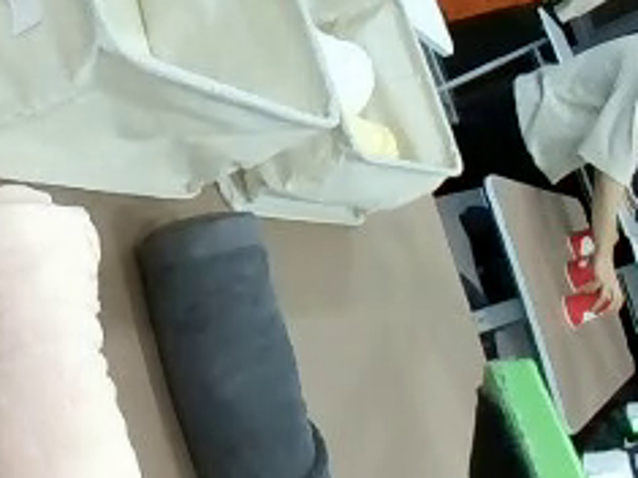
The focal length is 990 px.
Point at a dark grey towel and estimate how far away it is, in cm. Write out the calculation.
Location: (226, 351)
Opposite edges: (171, 395), (293, 359)
Size in the image = √((293 − 171)² + (395 − 359)²) = 127 px
True size ≈ 8.0 cm
Distance from the camera = focal length × true size / size in the image = 990 × 8.0 / 127 = 62.4 cm
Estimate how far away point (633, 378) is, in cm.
278.6
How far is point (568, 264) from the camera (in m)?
2.416
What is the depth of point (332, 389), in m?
0.806
